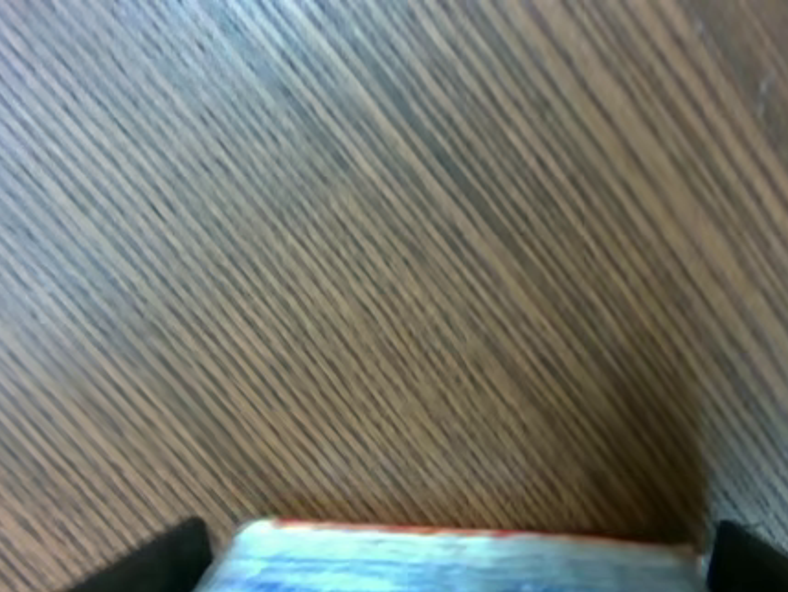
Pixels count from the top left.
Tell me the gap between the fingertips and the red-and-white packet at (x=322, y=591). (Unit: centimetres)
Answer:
2
